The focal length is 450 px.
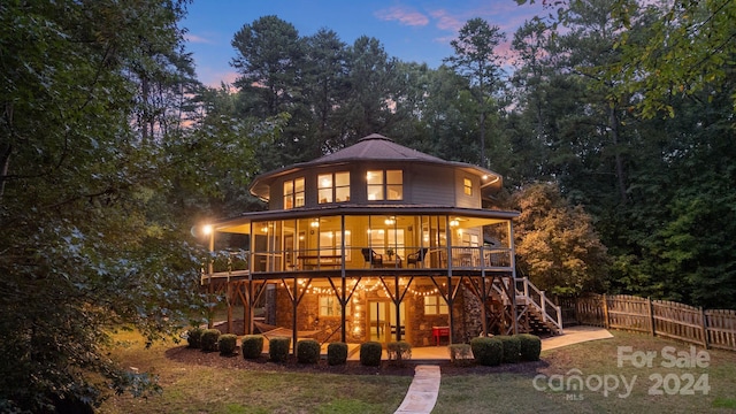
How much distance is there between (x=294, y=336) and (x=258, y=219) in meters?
4.87

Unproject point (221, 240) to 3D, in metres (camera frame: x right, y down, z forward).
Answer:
(-10.62, 2.46, 32.78)

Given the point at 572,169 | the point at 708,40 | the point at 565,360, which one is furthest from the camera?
the point at 572,169

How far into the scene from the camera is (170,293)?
18.6 feet

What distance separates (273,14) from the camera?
4125cm

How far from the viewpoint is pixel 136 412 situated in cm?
948

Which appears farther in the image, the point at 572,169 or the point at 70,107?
the point at 572,169

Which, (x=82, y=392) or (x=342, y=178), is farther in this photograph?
(x=342, y=178)

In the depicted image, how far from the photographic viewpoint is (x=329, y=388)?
1165 centimetres

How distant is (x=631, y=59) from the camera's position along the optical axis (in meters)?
7.19

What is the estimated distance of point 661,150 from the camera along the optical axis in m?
29.4

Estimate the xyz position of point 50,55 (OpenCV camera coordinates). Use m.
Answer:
(-3.50, -1.67, 4.98)

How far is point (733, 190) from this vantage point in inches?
908

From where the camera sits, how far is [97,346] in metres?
7.30

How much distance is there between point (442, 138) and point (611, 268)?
15846 millimetres

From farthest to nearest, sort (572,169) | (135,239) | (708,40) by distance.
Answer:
(572,169)
(135,239)
(708,40)

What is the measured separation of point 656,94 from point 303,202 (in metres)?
16.5

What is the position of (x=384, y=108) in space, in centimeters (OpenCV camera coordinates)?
(137, -809, 3722)

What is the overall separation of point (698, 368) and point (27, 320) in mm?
16108

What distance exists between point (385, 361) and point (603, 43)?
2745cm

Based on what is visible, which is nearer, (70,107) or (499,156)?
(70,107)

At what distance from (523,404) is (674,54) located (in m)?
7.42

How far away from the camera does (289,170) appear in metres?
21.6
